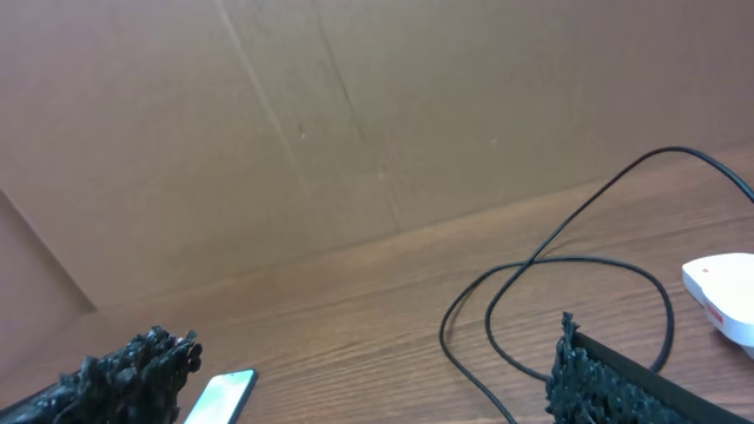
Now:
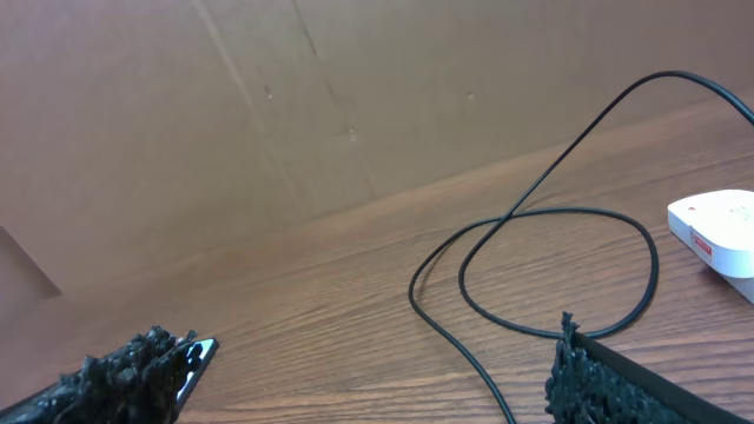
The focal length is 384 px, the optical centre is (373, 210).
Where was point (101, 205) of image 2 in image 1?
[140, 231]
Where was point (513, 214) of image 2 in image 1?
[534, 260]
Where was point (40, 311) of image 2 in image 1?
[78, 328]
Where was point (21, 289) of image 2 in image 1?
[61, 306]
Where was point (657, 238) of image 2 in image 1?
[673, 295]
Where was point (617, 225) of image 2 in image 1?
[635, 278]
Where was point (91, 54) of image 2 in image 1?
[139, 96]
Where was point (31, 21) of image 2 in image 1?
[89, 67]
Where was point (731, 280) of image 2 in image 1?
[740, 345]
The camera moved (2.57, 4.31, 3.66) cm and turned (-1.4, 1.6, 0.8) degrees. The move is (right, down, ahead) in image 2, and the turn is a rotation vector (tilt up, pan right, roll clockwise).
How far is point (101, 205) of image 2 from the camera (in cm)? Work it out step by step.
Same point in image 1: (140, 231)
Lens distortion: small
Without the rotation = (140, 231) rotated by (1.4, -1.6, -0.8) degrees = (126, 225)
Shift in x = 126 - 101 = 25 px
Pixels from centre = 126 - 373 = -247 px
Depth = (focal length * move right - pixels from centre * move ahead) / shift = (384 * 2.57 - (-247) * 3.66) / 25 = (986.88 - (-904.02)) / 25 = 1890.9 / 25 = 75.6 cm
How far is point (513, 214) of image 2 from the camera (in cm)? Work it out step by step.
Same point in image 1: (534, 260)
Lens distortion: small
Without the rotation = (534, 260) rotated by (1.4, -1.6, -0.8) degrees = (522, 248)
Shift in y = 248 - 214 = 34 px
Pixels from centre = 248 - 210 = 38 px
Depth = (focal length * move down - pixels from centre * move ahead) / shift = (384 * 4.31 - 38 * 3.66) / 34 = (1655.04 - 139.08) / 34 = 1515.96 / 34 = 44.6 cm
